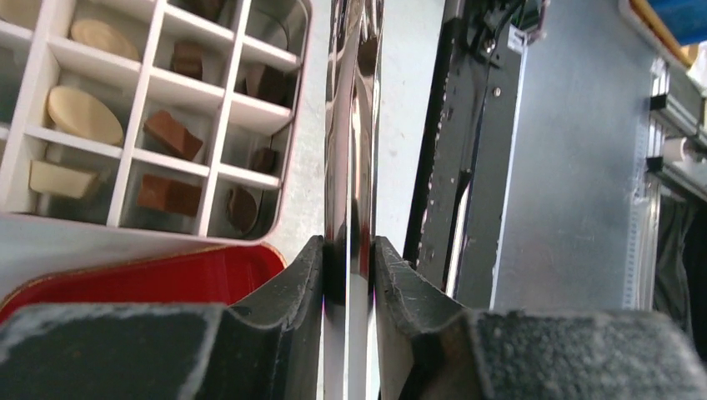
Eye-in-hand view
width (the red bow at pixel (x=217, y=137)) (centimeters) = Red bow not found.
estimated width of the chocolate at pixel (x=171, y=133) (centimeters) = 1.8
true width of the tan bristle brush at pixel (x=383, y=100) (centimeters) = Can't see any tan bristle brush.
